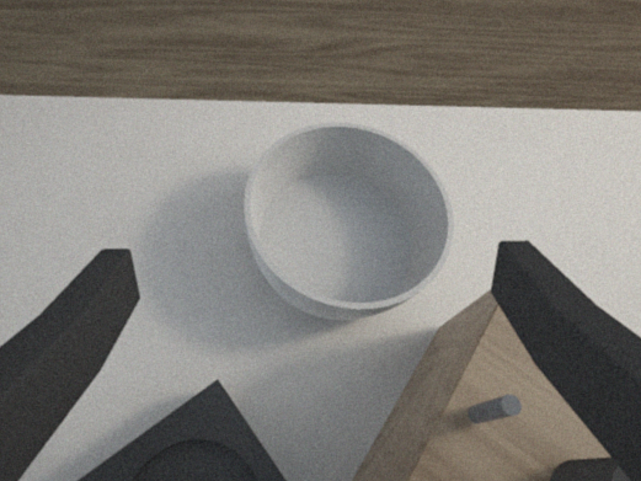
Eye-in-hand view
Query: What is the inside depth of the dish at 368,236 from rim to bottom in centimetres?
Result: 2.9
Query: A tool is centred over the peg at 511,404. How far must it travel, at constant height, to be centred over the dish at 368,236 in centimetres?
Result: 8.1
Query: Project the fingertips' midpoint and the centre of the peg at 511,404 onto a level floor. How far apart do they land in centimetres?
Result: 5.4
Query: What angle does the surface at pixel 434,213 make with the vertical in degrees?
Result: 6
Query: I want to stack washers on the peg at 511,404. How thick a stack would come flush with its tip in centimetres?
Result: 1.8
